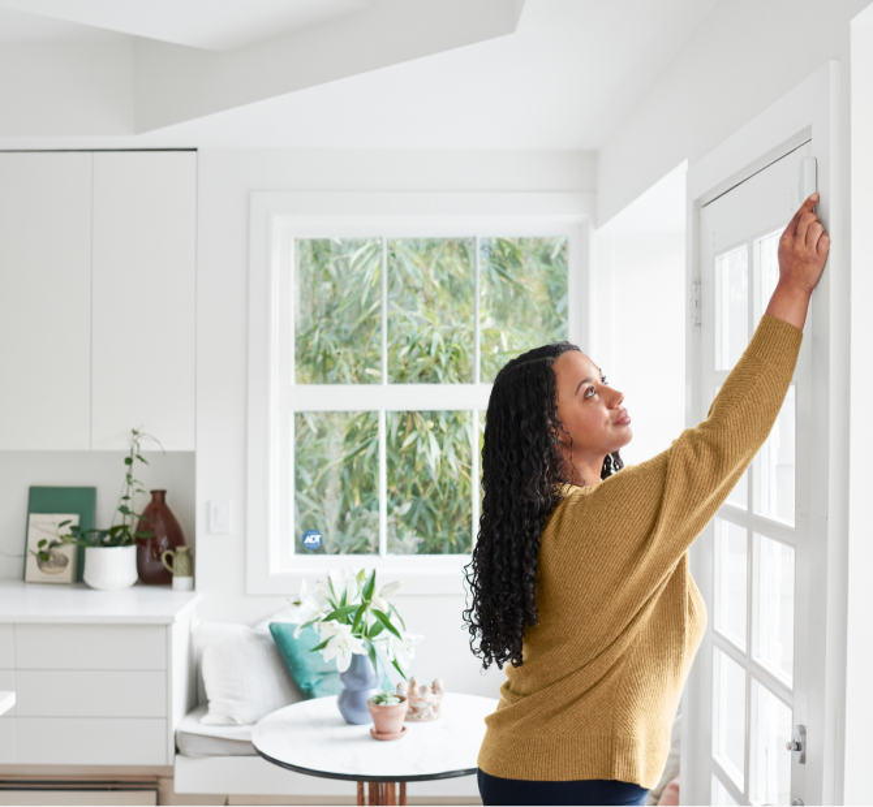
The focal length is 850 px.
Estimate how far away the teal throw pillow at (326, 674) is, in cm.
272.9
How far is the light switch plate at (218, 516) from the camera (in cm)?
295.9
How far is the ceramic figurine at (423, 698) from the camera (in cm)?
240.2
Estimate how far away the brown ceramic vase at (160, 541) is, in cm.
306.8
